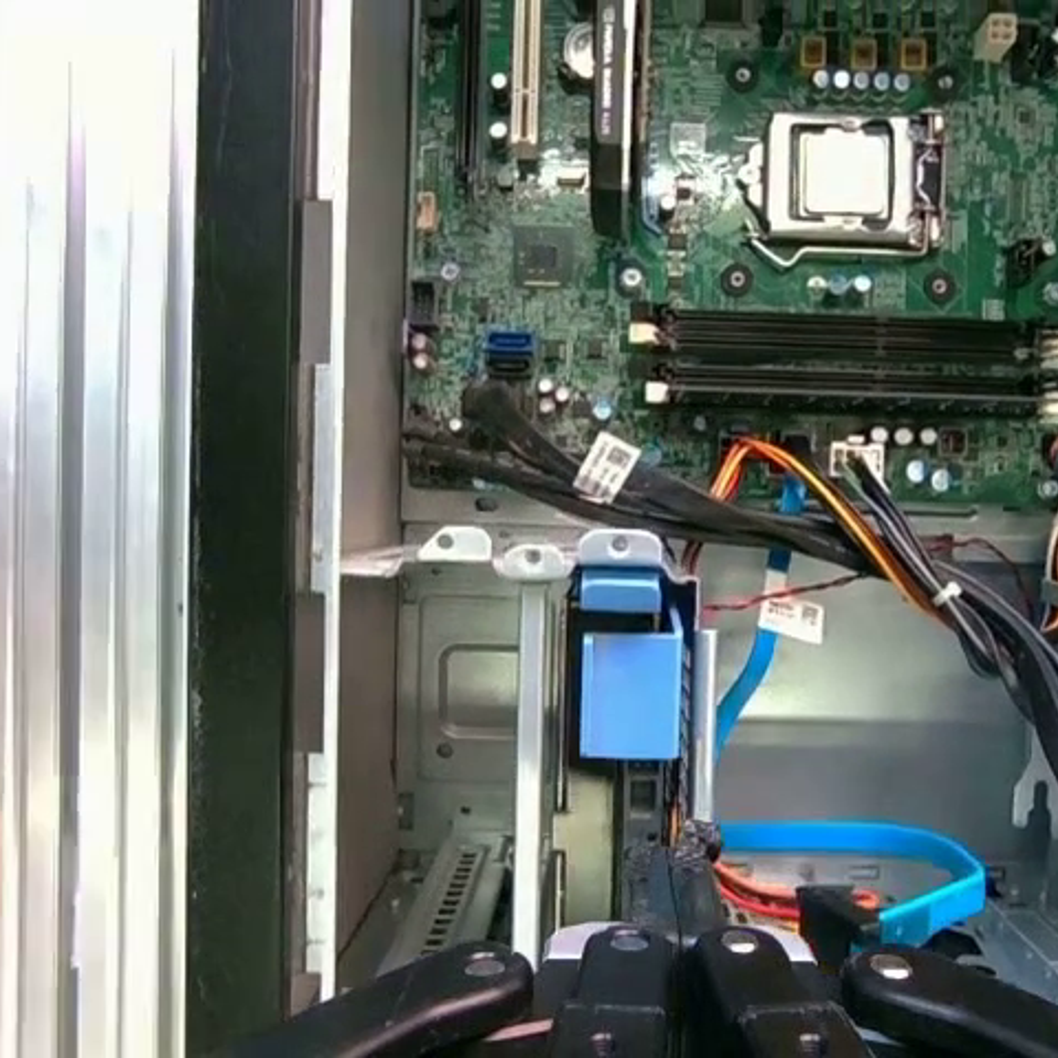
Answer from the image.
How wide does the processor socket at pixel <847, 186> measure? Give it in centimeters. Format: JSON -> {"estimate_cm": 5.0}
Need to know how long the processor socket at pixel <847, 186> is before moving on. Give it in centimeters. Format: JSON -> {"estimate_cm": 7.3}
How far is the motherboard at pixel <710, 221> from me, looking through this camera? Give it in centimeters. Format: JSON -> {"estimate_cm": 31.8}
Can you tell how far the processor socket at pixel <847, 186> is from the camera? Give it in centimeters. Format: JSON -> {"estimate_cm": 31.4}
